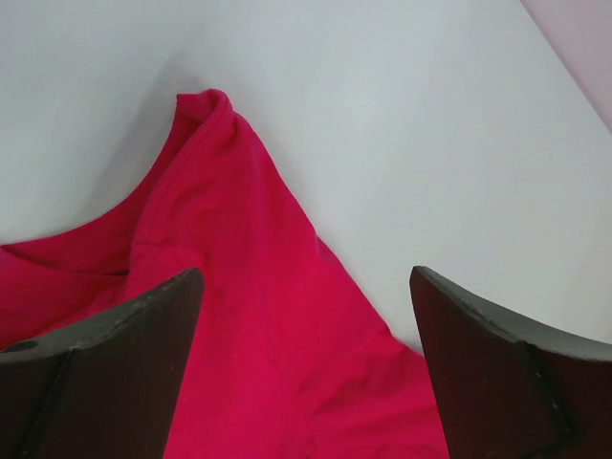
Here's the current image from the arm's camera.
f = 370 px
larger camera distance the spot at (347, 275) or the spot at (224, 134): spot at (347, 275)
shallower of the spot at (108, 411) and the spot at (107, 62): spot at (108, 411)
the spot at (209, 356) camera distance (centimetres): 24.4
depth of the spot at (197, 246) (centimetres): 23.1
